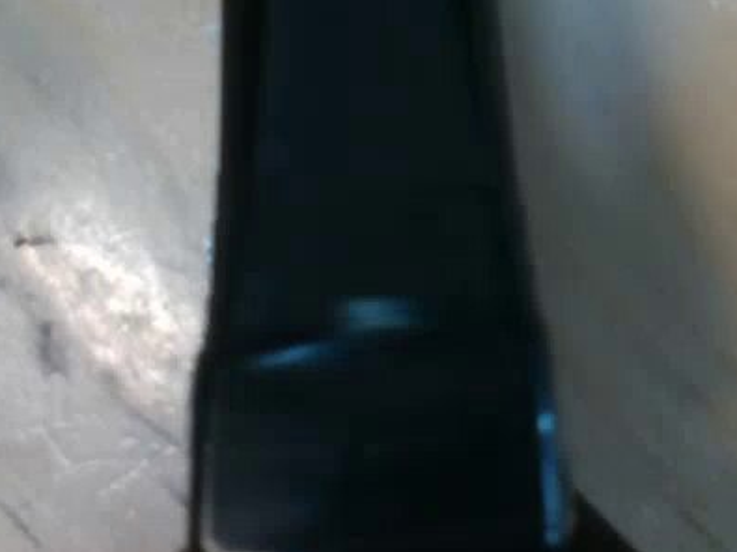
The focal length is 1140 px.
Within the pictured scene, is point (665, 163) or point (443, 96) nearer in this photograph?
point (443, 96)

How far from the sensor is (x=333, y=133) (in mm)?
83

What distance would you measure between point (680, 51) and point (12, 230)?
0.077m

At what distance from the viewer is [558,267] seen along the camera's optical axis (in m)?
0.125

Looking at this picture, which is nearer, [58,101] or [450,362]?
[450,362]

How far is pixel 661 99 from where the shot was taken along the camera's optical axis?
0.402ft

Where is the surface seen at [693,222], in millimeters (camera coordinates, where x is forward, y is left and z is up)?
(123, -35, 6)

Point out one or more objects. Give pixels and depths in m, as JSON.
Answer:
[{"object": "handle", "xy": [368, 191], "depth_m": 0.081}]

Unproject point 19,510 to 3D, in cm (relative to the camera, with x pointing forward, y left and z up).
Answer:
(13.4, 4.1, -2.7)

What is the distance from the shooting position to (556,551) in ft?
0.251

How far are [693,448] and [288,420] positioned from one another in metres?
0.062

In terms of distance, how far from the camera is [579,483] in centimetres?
12.6

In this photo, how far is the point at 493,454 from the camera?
0.250 ft

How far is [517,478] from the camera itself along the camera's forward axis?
76mm

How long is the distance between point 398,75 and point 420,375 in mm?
22

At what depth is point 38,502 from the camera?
0.439ft

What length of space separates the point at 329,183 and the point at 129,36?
0.189 feet

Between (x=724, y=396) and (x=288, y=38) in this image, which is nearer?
(x=288, y=38)
